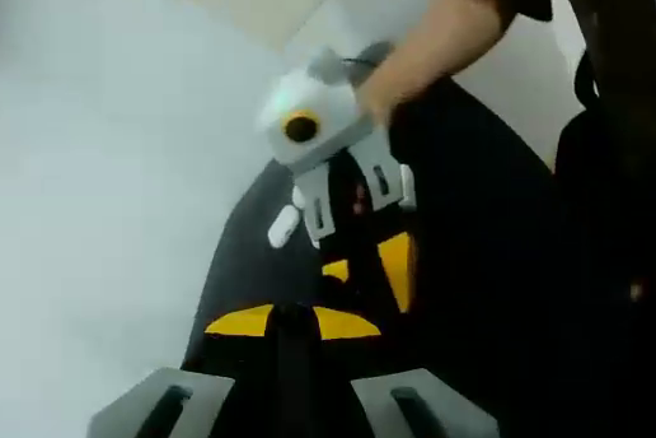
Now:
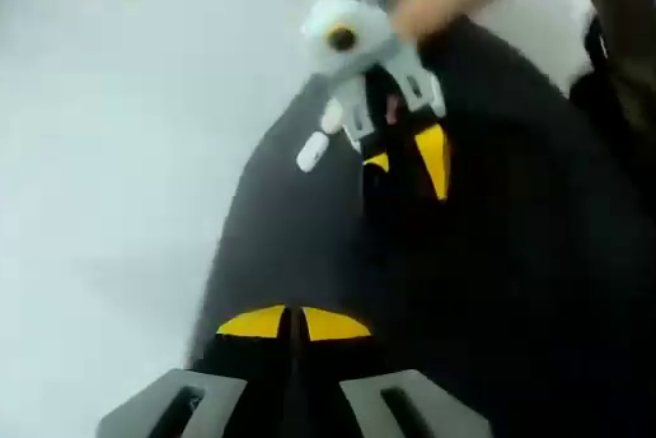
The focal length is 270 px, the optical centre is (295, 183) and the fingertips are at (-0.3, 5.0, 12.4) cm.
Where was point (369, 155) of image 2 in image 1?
[328, 262]
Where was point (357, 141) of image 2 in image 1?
[317, 242]
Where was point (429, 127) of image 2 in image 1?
[393, 235]
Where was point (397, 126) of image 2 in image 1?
[363, 220]
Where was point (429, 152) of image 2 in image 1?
[391, 265]
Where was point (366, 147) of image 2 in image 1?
[326, 251]
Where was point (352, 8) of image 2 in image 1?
[315, 91]
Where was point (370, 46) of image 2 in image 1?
[333, 134]
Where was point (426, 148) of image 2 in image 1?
[389, 260]
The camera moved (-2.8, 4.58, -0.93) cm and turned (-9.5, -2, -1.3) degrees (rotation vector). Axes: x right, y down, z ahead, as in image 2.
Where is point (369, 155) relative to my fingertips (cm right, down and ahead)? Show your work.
In image 1: (328, 262)
Lens distortion: small
Corrected for the turn = (328, 262) rotated by (9.5, 2, 1.3) degrees = (335, 216)
Parallax in y = 216 - 155 = 61 px
Pixels from centre = 216 - 183 = 33 px
Depth = (focal length * move down - pixels from centre * move ahead) / parallax = (270 * 4.58 - 33 * (-0.93)) / 61 = (1236.6 - (-30.69)) / 61 = 1267.29 / 61 = 20.8 cm
Right of the camera: about 5.9 cm
Down from the camera: about -2.2 cm
Offset = (right, down, depth) - fingertips = (5.9, -2.2, 20.8) - (-0.3, 5.0, 12.4) = (6.2, -7.2, 8.4) cm
Between the fingers? no
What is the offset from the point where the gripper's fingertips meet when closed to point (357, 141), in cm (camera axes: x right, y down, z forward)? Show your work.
In image 1: (317, 242)
Lens distortion: small
Corrected for the turn = (317, 242) rotated by (9.5, 2, 1.3) degrees = (325, 197)
Parallax in y = 197 - 141 = 56 px
Pixels from centre = 197 - 183 = 14 px
Depth = (focal length * move down - pixels from centre * move ahead) / parallax = (270 * 4.58 - 14 * (-0.93)) / 56 = (1236.6 - (-13.02)) / 56 = 1249.62 / 56 = 22.3 cm
Right of the camera: about 5.3 cm
Down from the camera: about -3.6 cm
Offset = (right, down, depth) - fingertips = (5.3, -3.6, 22.3) - (-0.3, 5.0, 12.4) = (5.6, -8.6, 9.9) cm
Between the fingers? no
